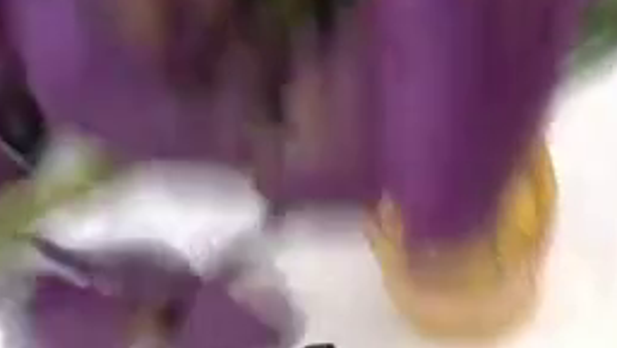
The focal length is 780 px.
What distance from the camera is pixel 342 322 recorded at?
12.64 inches

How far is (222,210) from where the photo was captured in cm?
35.6

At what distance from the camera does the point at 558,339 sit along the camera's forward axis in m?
0.297

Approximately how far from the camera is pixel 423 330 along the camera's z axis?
11.68 inches
